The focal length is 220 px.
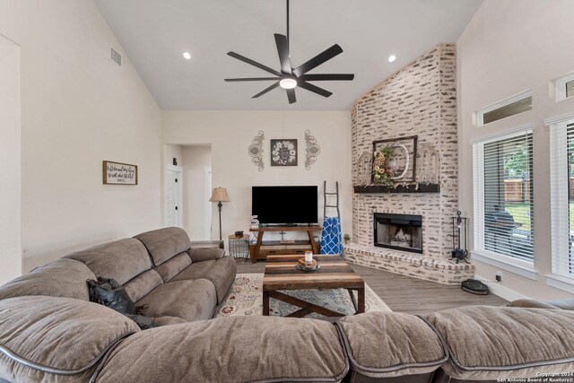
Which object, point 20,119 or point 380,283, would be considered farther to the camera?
point 380,283

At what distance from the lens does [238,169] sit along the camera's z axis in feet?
16.0

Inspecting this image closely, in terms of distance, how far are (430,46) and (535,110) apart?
6.13ft

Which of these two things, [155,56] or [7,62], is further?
[155,56]

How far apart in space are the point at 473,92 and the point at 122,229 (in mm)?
5863

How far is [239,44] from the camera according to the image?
347cm

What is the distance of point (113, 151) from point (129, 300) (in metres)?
2.69

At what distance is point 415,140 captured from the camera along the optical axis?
12.4 ft

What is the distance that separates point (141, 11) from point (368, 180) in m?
4.62

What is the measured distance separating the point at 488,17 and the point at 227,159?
15.8 feet

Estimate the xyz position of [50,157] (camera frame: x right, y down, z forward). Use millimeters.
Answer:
(-2622, -378, 2395)

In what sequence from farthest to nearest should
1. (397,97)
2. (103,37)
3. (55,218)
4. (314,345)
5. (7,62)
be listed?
1. (397,97)
2. (103,37)
3. (55,218)
4. (7,62)
5. (314,345)

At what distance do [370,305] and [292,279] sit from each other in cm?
116

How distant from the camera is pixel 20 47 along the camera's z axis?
2098mm

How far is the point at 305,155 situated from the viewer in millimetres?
4879

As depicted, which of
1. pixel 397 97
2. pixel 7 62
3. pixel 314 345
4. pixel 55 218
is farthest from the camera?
pixel 397 97

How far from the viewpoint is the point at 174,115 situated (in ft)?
15.9

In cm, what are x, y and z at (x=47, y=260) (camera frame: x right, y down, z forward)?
(-261, 75, 236)

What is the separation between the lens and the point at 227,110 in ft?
15.9

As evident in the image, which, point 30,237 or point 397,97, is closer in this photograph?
point 30,237

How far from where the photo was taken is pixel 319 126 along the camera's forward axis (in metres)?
4.88

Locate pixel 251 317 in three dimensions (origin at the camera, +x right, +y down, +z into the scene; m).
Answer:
(-0.13, 0.46, 0.79)

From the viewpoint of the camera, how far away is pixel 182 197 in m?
5.74
